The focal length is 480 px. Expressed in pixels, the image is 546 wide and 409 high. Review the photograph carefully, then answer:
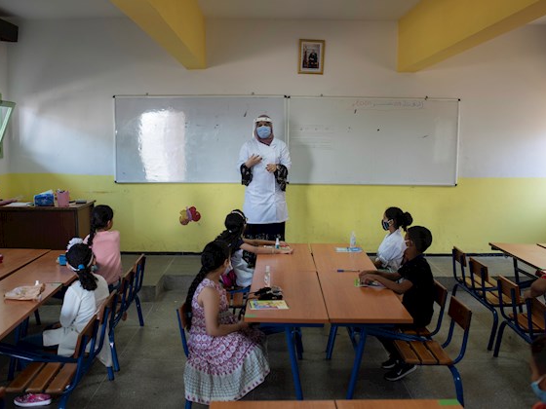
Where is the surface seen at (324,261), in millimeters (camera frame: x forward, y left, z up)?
(4072, -438, -487)

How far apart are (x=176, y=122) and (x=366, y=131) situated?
8.28 ft

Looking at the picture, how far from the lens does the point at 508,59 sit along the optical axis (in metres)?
6.26

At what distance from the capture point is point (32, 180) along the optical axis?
6487 mm

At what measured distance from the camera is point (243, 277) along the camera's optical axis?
4.18 metres

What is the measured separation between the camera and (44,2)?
5.41 meters

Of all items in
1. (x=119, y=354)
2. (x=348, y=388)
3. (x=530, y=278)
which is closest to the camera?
(x=348, y=388)

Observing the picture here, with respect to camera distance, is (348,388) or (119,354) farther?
(119,354)

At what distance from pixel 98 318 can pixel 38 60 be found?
4717 mm

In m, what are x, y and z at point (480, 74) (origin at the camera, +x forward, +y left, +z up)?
(6.29, -2.73, 1.72)

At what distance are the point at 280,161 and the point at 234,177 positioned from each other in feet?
4.51

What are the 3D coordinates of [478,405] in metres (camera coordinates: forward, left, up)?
(3.27, -1.41, -1.38)

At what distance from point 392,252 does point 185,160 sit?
330cm

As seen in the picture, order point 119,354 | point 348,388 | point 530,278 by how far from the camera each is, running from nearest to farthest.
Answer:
point 348,388 → point 119,354 → point 530,278

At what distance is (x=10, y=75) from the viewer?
20.7 feet

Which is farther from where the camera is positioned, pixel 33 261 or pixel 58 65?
pixel 58 65

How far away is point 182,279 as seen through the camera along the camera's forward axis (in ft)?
18.6

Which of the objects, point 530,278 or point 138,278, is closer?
point 138,278

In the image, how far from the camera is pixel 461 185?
21.2ft

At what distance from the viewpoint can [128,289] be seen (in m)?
4.26

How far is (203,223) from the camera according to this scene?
6523 mm

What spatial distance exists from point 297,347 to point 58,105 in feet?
15.2

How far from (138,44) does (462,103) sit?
14.2 feet
